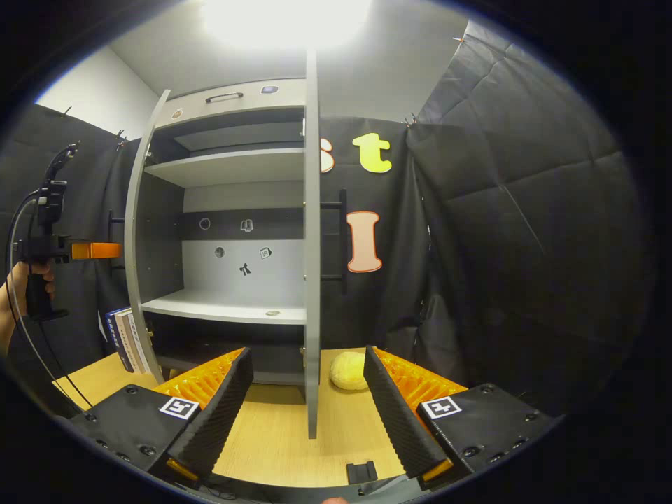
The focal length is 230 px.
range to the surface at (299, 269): 0.833 metres.
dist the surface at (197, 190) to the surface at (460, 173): 0.993 metres.
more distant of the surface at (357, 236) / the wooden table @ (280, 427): The surface at (357, 236).
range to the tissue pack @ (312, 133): Tissue pack not found.
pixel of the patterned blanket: No patterned blanket in this image.
